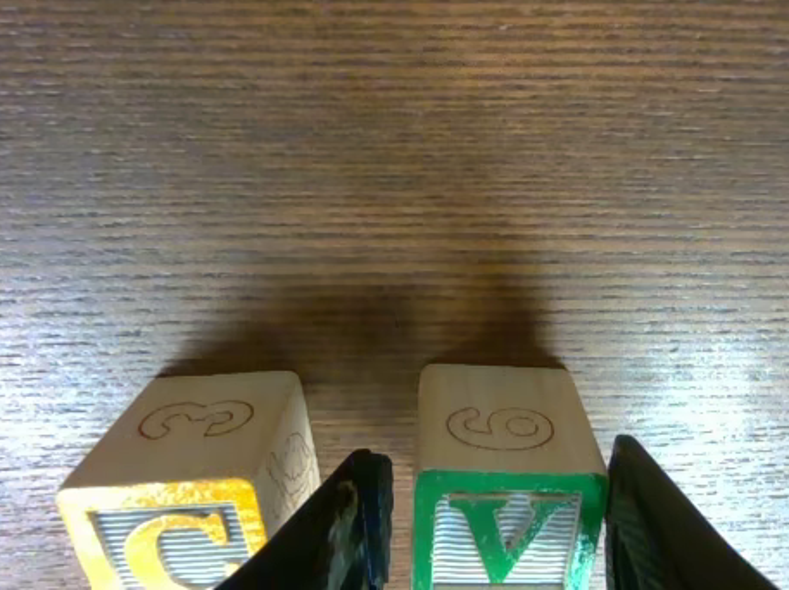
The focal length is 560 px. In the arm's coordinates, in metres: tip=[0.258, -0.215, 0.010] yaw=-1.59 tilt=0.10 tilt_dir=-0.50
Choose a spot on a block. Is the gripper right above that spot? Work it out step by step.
Block: at (510, 487)
Going straight down, the gripper lands at: (473, 478)
Error right in the image ≈ 0.006 m
Error up in the image ≈ 0.007 m
Image right, in the arm's axes = (cos(yaw), sin(yaw)) = (cos(-1.59), sin(-1.59)) = (-0.019, -1.000)
Image up, in the arm's axes = (-sin(yaw), cos(yaw)) = (1.000, -0.019)
Move = error right × image right + error up × image up = 0.006 × (-0.019, -1.000) + 0.007 × (1.000, -0.019) = (0.007, -0.006) m
New position = tip + move = (0.258, -0.215) + (0.007, -0.006) = (0.265, -0.221) m
Length of the move = √(0.007² + (-0.006)²) = 0.009 m
Lined up (within 0.02 m)? 0.009 < 0.02, so yes
